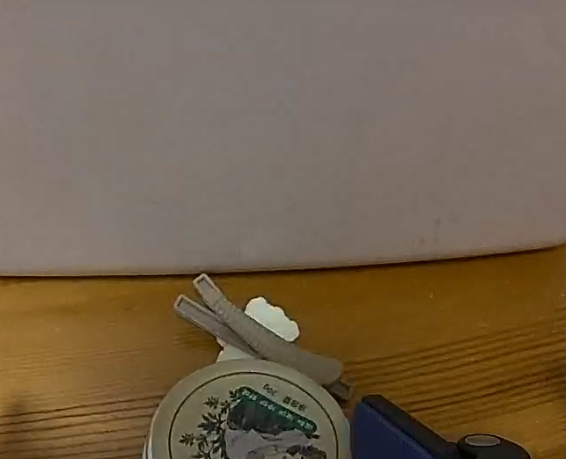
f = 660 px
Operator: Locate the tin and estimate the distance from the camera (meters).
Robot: x=247, y=457, 0.157 meters
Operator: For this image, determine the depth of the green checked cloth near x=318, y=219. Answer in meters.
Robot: green checked cloth not visible
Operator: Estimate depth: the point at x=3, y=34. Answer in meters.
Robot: 0.133 meters
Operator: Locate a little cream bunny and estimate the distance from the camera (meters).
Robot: little cream bunny not visible
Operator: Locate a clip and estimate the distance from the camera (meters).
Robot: x=260, y=337, 0.197 meters
